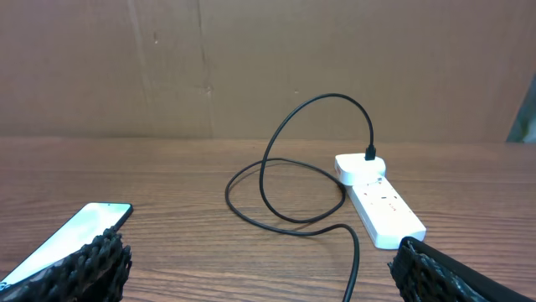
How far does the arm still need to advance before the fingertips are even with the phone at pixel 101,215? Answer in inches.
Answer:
Approx. 9.4 in.
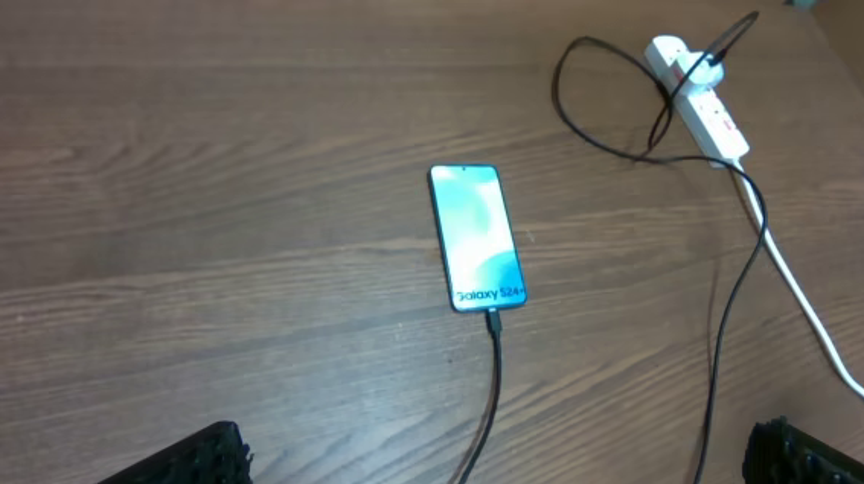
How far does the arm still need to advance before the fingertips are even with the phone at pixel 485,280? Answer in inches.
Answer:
Approx. 14.0 in.
